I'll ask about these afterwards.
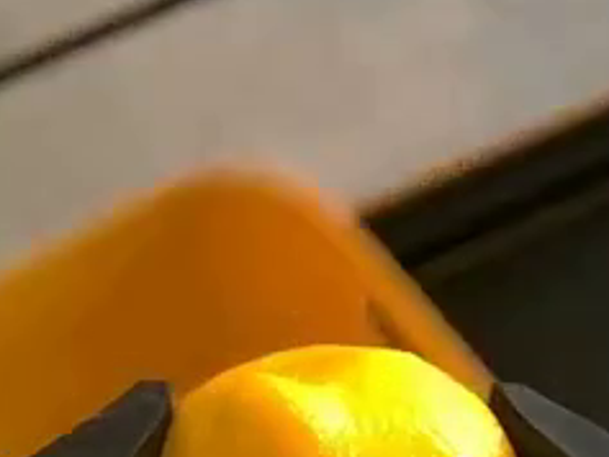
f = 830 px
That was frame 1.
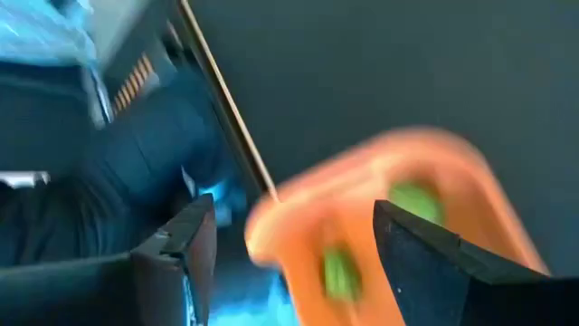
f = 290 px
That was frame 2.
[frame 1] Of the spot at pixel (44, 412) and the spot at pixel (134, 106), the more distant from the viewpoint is the spot at pixel (134, 106).
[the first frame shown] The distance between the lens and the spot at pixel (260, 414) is 8.8 cm.
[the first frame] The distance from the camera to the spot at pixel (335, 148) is 137.7 cm.
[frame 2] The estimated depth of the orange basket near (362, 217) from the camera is 21.4 cm.
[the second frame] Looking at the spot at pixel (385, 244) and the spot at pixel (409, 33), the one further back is the spot at pixel (409, 33).
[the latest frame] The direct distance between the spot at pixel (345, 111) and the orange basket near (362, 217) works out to 9.0 cm.
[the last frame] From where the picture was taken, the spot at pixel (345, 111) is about 24.8 cm away.
